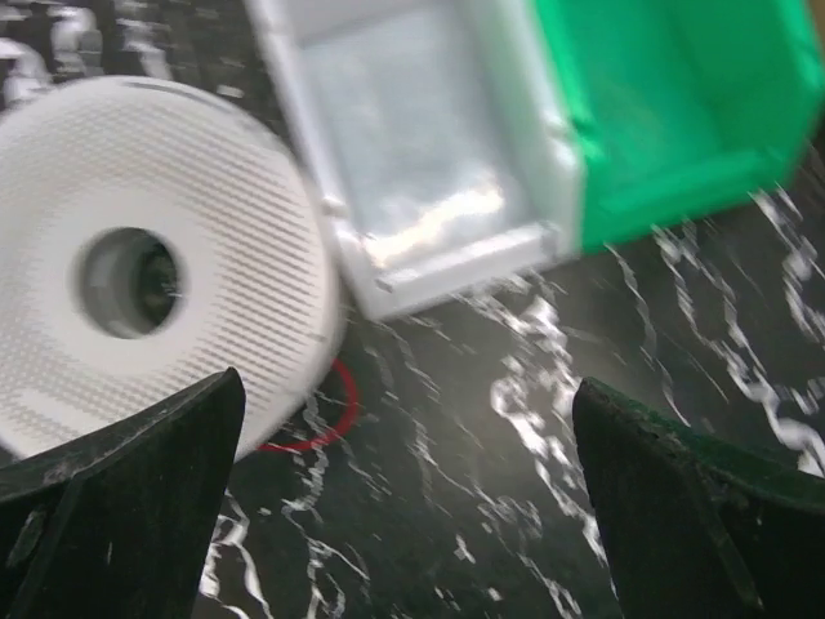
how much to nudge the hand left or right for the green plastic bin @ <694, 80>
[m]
0.168 to the right
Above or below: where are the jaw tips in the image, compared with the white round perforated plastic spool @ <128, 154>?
below
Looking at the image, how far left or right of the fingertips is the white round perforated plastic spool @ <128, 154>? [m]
0.133 to the left
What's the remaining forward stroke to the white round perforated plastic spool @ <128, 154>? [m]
0.146
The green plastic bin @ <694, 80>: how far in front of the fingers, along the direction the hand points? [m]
0.233
